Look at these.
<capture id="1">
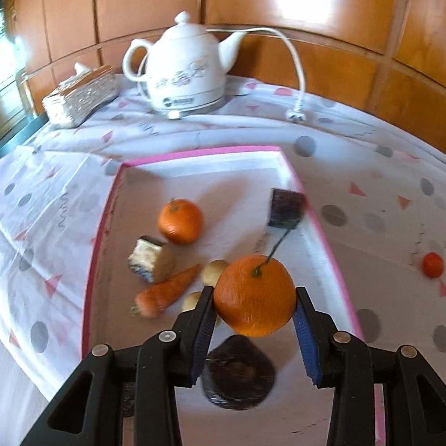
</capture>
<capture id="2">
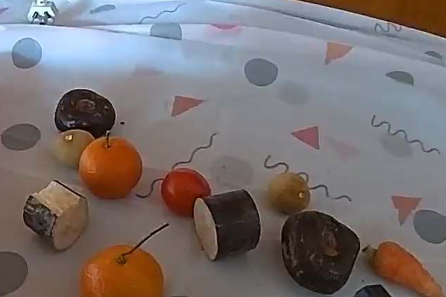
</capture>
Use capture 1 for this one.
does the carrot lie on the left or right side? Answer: left
